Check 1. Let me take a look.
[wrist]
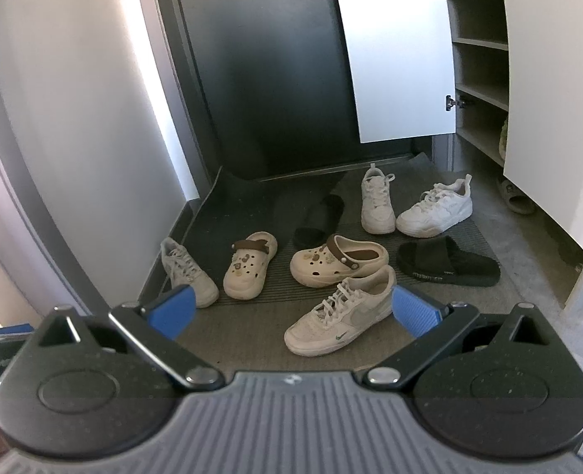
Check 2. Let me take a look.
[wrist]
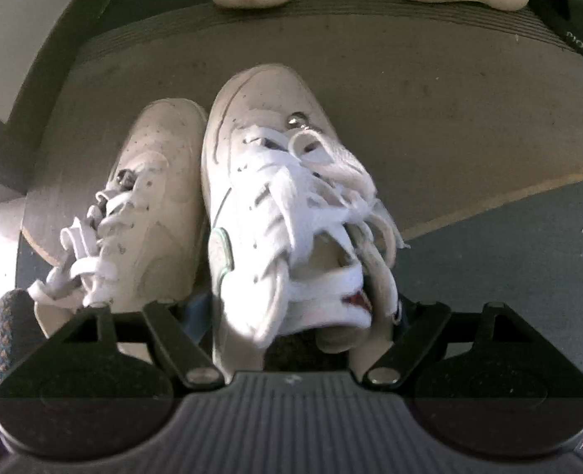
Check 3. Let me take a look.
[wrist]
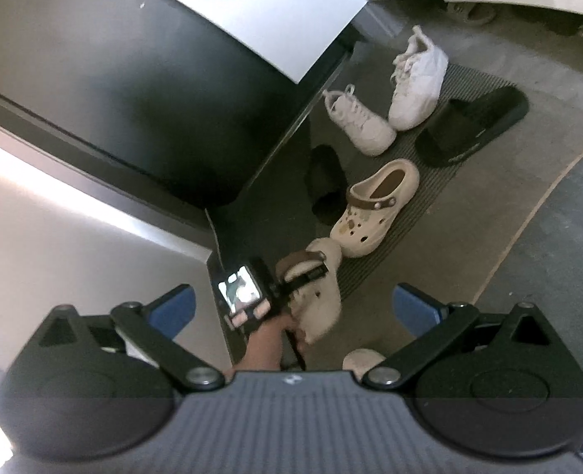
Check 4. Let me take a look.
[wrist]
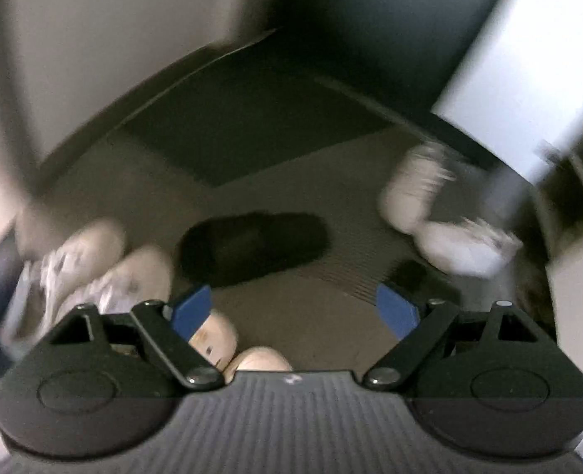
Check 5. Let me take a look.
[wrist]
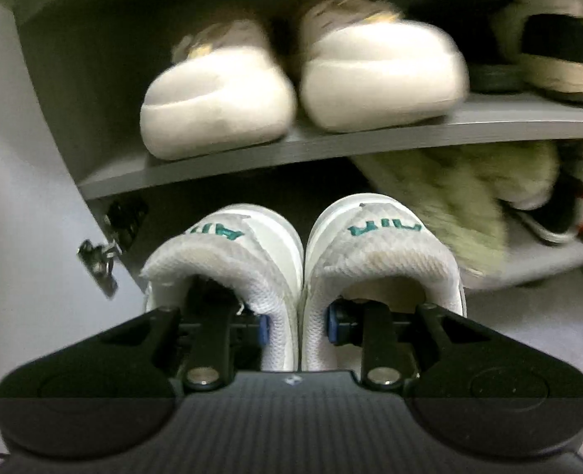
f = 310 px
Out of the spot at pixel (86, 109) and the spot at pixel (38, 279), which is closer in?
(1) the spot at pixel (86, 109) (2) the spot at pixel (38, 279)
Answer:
2
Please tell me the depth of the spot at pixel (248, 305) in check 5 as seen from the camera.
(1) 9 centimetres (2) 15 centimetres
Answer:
1
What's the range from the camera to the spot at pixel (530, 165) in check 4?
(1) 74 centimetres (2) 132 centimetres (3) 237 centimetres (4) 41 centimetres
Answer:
1
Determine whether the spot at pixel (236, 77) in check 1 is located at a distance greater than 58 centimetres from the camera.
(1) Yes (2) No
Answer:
1
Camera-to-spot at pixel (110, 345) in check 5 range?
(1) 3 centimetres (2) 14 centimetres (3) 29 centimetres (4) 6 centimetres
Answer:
4
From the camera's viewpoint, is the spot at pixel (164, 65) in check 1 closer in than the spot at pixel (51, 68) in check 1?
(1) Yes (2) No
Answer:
2
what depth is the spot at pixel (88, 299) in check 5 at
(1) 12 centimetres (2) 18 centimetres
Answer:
2
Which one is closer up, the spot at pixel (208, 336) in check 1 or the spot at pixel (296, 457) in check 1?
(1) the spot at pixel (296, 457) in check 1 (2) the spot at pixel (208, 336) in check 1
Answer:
1
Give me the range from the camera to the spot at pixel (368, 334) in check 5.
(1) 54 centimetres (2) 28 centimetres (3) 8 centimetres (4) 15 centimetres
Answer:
3
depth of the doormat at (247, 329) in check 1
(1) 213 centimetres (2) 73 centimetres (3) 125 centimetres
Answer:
2
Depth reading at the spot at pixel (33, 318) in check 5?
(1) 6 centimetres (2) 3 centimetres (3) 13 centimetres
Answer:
3
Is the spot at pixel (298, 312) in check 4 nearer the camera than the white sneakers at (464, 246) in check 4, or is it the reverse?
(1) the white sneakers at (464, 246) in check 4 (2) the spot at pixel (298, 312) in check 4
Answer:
2
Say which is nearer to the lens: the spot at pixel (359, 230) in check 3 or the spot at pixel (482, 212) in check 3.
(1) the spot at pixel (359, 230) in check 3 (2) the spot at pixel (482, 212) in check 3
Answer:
2
